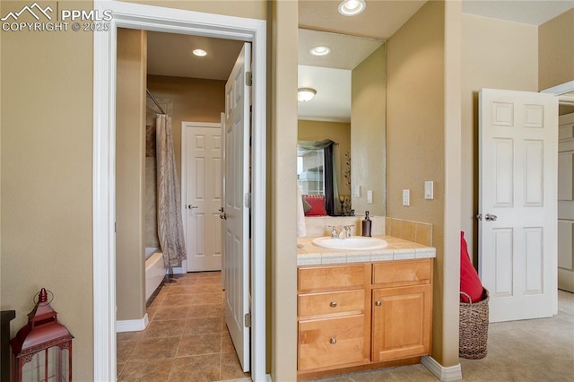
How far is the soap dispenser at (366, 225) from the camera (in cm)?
220.5
